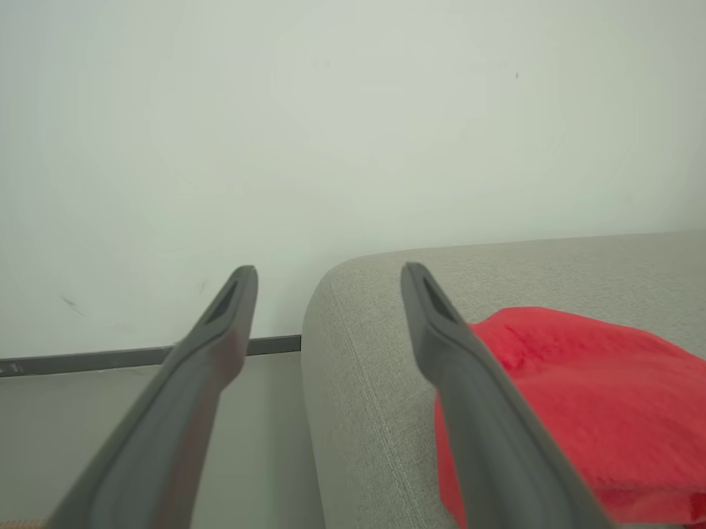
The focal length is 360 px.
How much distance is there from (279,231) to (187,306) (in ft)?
0.881

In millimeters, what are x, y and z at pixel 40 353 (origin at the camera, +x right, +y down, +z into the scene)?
(-708, 200, 723)

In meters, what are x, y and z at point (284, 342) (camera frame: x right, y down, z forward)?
(-0.166, 0.191, 0.865)

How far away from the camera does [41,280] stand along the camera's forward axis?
2.159 ft

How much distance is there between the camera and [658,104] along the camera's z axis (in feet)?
2.546

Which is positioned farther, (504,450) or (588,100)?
(588,100)

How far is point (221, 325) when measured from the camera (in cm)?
8.0

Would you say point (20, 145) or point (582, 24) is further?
point (582, 24)

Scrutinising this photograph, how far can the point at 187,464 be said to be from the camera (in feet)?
0.199

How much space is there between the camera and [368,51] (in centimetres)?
62.2

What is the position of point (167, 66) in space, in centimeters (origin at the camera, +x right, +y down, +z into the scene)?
(-29.4, -31.6, 56.4)

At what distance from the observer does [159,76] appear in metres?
0.567

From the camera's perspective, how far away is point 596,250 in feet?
1.829

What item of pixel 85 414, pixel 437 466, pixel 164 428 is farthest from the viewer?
pixel 85 414

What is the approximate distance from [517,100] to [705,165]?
517 mm

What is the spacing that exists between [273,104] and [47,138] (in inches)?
15.25

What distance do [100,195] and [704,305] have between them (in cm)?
89.0

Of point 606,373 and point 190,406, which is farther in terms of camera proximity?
point 606,373

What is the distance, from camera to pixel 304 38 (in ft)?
1.944

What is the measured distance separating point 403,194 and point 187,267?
1.525 feet

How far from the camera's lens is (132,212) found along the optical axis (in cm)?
64.8

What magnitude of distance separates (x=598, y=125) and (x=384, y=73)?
0.445 meters

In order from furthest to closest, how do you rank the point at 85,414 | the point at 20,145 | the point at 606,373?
the point at 85,414 → the point at 20,145 → the point at 606,373
